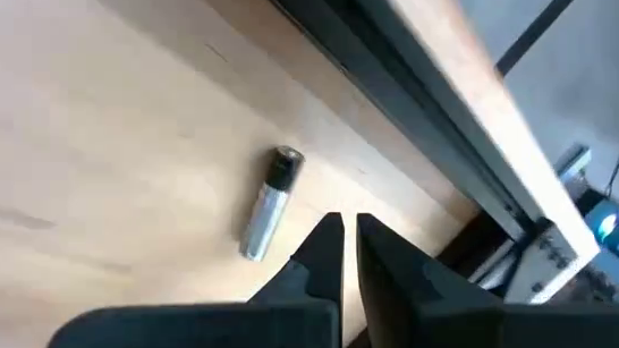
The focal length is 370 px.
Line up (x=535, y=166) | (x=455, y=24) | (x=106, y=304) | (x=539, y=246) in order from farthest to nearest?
1. (x=539, y=246)
2. (x=535, y=166)
3. (x=106, y=304)
4. (x=455, y=24)

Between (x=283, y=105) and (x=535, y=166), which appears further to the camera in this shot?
(x=535, y=166)

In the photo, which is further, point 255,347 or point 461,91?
point 461,91

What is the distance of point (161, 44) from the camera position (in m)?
0.096

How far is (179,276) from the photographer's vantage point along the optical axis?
0.139 m

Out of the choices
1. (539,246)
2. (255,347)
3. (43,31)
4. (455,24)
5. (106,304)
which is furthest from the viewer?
(539,246)

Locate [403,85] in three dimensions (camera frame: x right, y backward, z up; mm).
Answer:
(29, -114, 28)

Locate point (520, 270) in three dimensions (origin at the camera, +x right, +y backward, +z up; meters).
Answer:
(0.116, -0.198, -0.053)

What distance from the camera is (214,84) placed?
10.6cm

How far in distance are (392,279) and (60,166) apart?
0.093m

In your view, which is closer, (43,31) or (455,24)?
(43,31)

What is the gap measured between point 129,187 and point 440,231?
145 mm

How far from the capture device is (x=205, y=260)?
0.459ft

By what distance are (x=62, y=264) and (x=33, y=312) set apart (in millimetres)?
22

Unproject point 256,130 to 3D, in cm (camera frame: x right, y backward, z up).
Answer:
(-1.7, -11.9, 1.4)

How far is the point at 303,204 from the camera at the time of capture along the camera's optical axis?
0.143 meters

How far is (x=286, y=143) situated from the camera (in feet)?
0.413

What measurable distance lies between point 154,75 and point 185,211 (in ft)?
0.154

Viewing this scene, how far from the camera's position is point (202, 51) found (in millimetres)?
100

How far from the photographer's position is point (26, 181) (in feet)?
0.334

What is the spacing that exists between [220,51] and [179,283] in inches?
3.48

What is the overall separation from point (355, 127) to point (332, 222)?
0.047 m

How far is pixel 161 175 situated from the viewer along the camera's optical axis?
0.378 feet
